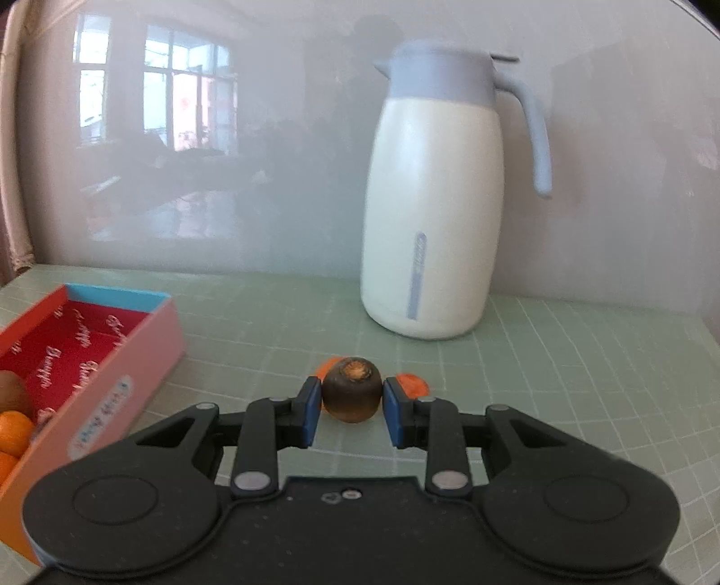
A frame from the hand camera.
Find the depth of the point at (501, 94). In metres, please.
0.294 m.
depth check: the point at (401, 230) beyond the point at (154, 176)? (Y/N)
N.
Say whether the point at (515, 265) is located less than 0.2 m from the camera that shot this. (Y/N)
N.
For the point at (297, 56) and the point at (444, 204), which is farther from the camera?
The point at (297, 56).
